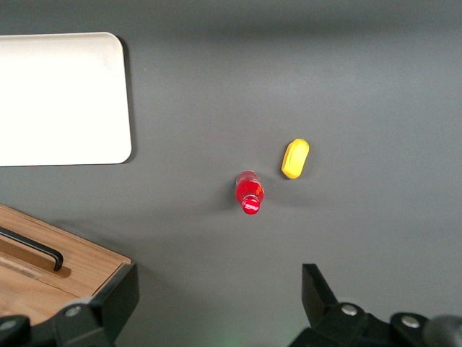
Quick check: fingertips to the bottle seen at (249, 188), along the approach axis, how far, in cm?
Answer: 34.1 cm
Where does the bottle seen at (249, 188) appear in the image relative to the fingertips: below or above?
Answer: Above
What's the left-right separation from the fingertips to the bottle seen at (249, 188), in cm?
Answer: Right 3.5 cm
